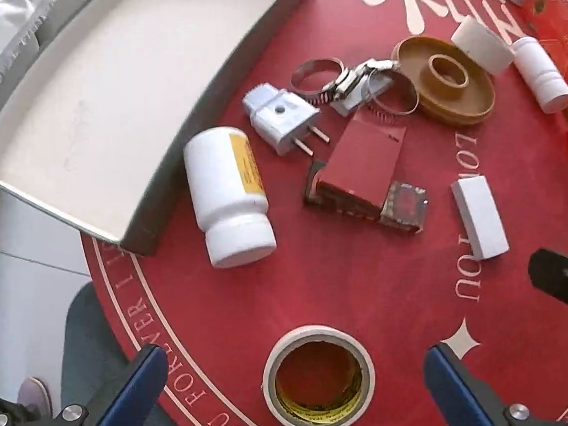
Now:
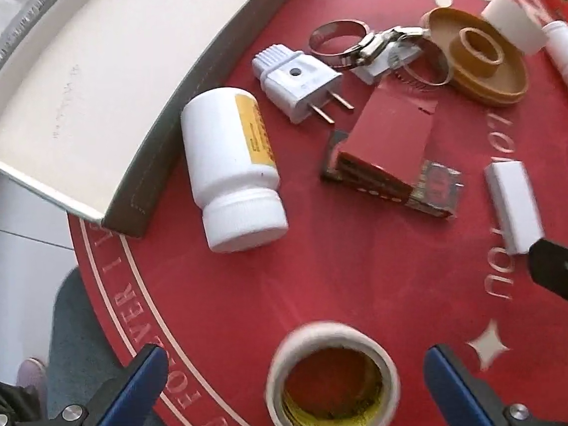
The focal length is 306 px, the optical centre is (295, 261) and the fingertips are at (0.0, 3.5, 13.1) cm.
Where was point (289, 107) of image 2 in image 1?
[275, 142]
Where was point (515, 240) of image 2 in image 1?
[481, 247]
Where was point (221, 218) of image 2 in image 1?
[221, 239]
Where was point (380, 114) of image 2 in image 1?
[354, 144]
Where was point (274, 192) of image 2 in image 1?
[265, 217]
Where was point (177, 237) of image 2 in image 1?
[183, 256]
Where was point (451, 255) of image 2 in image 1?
[420, 265]
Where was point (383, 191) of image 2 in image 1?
[357, 211]
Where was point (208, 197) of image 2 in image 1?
[210, 222]
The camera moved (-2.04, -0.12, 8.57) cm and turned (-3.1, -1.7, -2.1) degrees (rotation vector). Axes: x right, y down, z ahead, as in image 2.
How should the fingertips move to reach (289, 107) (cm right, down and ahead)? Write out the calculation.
Same point in image 1: (275, 142)
Lens distortion: too large to triangulate
Depth ≈ 17.5 cm
Right of the camera ≈ -0.4 cm
Down from the camera ≈ -9.6 cm
Offset = (right, down, depth) - fingertips = (-0.4, -9.6, 17.5) - (0.0, 3.5, 13.1) = (-0.4, -13.1, 4.4) cm
Between the fingers? no
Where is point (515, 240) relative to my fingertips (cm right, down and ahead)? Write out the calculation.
Same point in image 1: (481, 247)
Lens distortion: too large to triangulate
Depth ≈ 17.3 cm
Right of the camera ≈ 15.3 cm
Down from the camera ≈ -1.4 cm
Offset = (right, down, depth) - fingertips = (15.3, -1.4, 17.3) - (0.0, 3.5, 13.1) = (15.3, -4.9, 4.2) cm
Between the fingers? no
